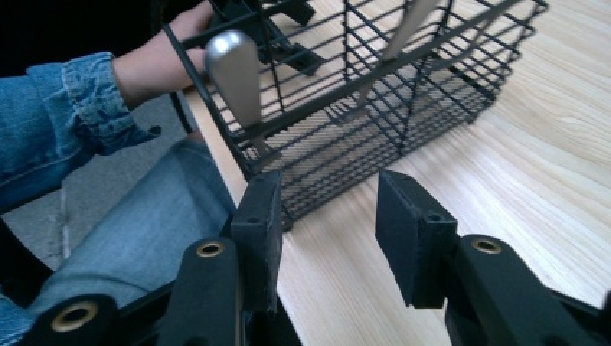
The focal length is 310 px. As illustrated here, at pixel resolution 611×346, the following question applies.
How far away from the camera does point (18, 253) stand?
366 mm

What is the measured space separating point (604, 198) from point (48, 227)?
141.7 centimetres

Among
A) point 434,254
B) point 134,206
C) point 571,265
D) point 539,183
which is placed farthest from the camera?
point 134,206

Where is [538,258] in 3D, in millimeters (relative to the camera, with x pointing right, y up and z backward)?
(155, -57, -206)

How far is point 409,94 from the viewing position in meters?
0.298

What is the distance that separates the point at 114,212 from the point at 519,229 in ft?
1.355

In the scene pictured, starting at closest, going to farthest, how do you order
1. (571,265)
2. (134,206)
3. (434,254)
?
(434,254), (571,265), (134,206)

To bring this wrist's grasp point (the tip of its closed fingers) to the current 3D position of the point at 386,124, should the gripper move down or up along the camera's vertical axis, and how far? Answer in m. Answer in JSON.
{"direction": "up", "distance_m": 0.049}

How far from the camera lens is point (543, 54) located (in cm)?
30.2

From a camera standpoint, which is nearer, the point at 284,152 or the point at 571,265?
the point at 571,265

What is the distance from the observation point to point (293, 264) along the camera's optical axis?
0.743ft

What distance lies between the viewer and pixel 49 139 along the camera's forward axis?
278 millimetres

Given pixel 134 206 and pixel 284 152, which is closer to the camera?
pixel 284 152

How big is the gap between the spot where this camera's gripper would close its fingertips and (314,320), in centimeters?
13.0

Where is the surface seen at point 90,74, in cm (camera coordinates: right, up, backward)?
(-18.6, 8.5, -26.9)

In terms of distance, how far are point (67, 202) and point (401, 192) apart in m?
1.378

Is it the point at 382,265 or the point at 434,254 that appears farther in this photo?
the point at 382,265

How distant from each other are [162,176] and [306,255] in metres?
0.256

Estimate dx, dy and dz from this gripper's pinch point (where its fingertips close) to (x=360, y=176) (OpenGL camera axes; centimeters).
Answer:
(3.7, 0.3, -14.4)

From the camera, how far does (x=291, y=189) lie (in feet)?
0.848

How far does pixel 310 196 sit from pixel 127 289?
21.0cm

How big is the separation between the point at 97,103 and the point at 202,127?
3.57 inches

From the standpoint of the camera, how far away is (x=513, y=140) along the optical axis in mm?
256

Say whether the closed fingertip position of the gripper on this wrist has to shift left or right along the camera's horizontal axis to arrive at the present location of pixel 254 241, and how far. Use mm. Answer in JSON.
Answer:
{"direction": "left", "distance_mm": 20}

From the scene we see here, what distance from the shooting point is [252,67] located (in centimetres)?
13.6

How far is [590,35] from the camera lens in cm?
30.7

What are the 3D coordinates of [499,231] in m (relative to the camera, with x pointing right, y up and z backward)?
(0.137, -0.041, -0.219)
